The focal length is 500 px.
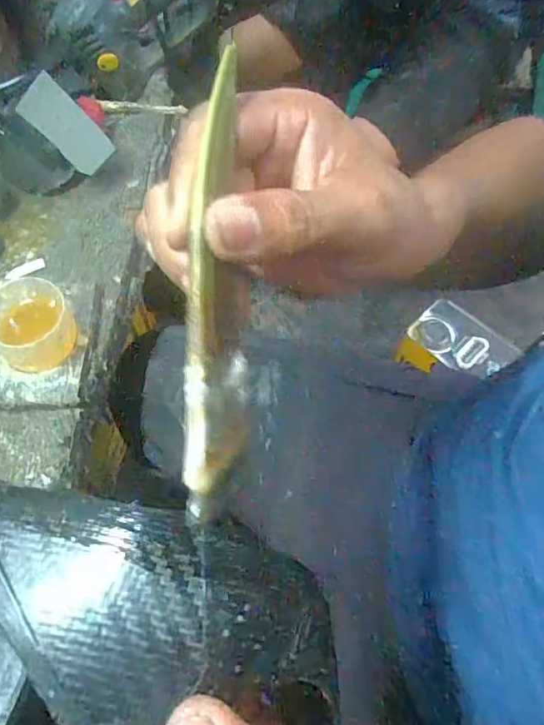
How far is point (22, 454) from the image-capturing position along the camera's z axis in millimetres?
405

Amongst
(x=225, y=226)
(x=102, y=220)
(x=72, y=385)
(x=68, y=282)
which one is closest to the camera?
(x=225, y=226)

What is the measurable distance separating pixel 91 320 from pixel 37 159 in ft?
0.703

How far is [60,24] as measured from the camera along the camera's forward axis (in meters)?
0.548

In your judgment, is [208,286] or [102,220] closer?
[208,286]

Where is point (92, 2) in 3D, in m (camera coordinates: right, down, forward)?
(-0.221, -0.441, 0.530)

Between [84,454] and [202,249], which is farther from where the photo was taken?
[84,454]

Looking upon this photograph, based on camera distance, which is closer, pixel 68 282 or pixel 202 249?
pixel 202 249

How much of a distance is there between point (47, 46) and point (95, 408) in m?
0.490

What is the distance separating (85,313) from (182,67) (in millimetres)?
424

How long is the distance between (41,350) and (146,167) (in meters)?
0.260

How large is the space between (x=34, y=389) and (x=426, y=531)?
1.009 feet

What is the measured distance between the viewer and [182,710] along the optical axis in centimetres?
13.8

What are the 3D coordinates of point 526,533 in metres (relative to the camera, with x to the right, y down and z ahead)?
(0.128, 0.084, 0.296)

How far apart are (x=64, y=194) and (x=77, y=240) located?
0.065 meters

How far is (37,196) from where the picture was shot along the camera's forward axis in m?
0.514

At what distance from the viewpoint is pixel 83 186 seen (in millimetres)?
512

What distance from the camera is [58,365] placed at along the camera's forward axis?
419mm

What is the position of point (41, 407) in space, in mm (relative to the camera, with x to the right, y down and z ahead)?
(-197, 36, 414)

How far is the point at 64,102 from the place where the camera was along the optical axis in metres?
0.467

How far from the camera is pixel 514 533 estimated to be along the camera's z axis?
297 millimetres

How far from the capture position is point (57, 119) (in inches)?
18.18

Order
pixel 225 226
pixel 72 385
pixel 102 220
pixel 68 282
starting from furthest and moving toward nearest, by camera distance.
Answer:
1. pixel 102 220
2. pixel 68 282
3. pixel 72 385
4. pixel 225 226
